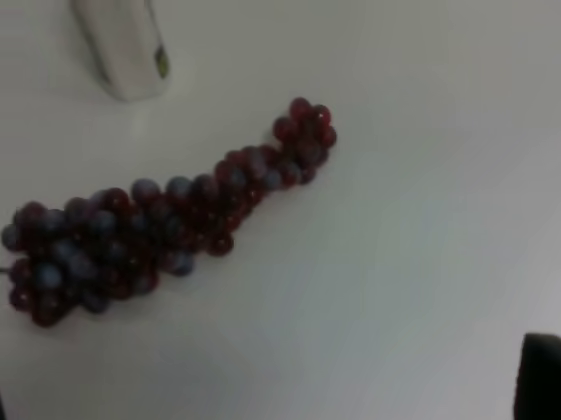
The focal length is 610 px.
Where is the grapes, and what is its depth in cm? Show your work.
Location: (151, 230)
Opposite edges: (11, 278), (328, 155)
Apparent size = sqrt((328 - 11)**2 + (278 - 155)**2) = 340 px
Actual size ~ 23.9 cm
Depth = focal length * actual size / apparent size = 610 * 23.9 / 340 = 42.9 cm
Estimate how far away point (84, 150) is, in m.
0.485
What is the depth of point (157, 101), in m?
0.513
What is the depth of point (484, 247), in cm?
45.3
